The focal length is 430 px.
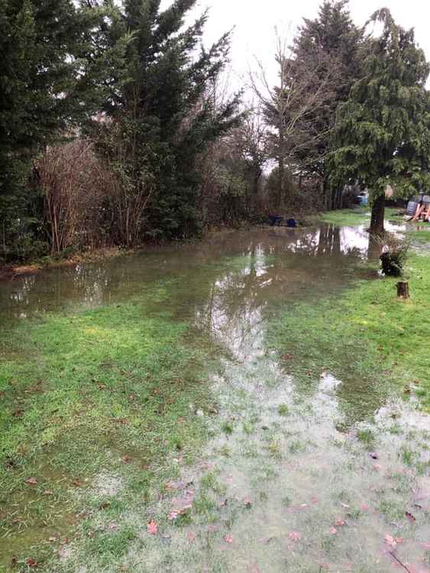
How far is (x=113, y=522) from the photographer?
2.82 meters

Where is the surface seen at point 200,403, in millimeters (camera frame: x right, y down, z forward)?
(-146, 1177, 4348)

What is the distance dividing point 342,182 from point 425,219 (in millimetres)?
8979

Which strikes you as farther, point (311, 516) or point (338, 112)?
point (338, 112)

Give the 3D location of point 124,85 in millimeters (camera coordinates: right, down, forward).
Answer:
(-2599, -5782, 12492)

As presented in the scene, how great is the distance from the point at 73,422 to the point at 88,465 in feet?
2.18

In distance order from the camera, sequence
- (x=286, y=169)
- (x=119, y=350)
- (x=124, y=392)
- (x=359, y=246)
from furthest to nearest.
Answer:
(x=286, y=169)
(x=359, y=246)
(x=119, y=350)
(x=124, y=392)

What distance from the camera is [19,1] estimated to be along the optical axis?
20.8 feet

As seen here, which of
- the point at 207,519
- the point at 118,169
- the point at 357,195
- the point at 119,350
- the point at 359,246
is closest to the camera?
the point at 207,519

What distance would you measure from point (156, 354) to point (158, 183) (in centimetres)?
898

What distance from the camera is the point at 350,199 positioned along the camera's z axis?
34.0 metres

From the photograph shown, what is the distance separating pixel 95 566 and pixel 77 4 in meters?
10.0

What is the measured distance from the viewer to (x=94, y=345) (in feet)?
18.7

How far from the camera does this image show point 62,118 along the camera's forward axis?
7191 mm

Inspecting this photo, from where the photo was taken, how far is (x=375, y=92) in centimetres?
1489

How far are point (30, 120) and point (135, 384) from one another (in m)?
4.76

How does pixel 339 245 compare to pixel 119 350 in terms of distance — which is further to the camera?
pixel 339 245

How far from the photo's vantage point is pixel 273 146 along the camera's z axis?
20516 millimetres

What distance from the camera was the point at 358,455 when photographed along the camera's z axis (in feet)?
11.8

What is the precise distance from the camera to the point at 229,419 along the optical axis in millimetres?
4090

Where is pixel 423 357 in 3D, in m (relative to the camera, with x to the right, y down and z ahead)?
(2.67, 0.91, 5.54)

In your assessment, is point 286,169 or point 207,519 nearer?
point 207,519

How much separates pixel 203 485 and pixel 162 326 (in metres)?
3.54
